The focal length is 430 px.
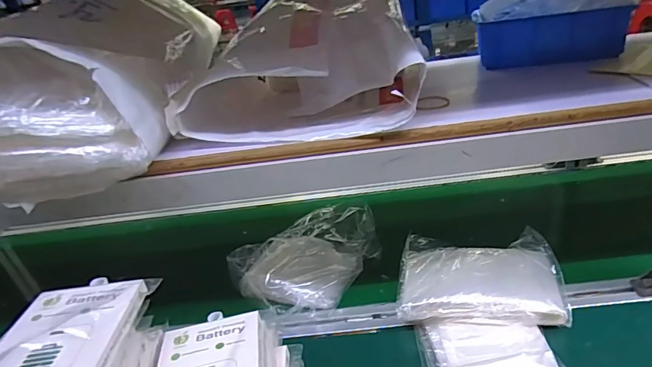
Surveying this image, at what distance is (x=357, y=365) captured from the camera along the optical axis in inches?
18.62

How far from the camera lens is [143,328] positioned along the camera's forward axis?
0.376m

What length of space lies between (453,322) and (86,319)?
1.167 feet

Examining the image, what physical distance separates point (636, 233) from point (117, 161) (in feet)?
2.548

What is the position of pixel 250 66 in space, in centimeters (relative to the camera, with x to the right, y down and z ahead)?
(-7.3, -11.8, 46.9)

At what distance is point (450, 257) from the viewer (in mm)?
542

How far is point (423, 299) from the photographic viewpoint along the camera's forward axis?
0.487 meters

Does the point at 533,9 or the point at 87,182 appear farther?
the point at 533,9

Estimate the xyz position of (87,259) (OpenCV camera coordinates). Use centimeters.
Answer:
(-40.5, 13.5, 80.7)

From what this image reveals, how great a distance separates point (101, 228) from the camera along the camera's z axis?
869 mm

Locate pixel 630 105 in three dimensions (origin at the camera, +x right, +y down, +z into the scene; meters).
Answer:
(0.300, -0.078, 0.397)

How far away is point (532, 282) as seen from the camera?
47.9cm

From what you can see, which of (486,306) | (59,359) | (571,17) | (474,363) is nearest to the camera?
(59,359)

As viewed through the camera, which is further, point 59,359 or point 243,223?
point 243,223

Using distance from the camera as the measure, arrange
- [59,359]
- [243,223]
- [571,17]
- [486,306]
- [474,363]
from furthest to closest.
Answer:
[243,223], [571,17], [486,306], [474,363], [59,359]

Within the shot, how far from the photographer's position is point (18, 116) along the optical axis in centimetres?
42.6

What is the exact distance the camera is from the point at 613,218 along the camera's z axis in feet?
2.324

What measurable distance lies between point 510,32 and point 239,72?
36.5 cm

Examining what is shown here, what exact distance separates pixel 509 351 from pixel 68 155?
46.9 centimetres

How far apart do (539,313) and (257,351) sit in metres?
0.310

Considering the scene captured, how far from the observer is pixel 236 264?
23.09 inches

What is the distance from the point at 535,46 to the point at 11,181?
0.609 metres

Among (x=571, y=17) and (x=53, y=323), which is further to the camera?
(x=571, y=17)
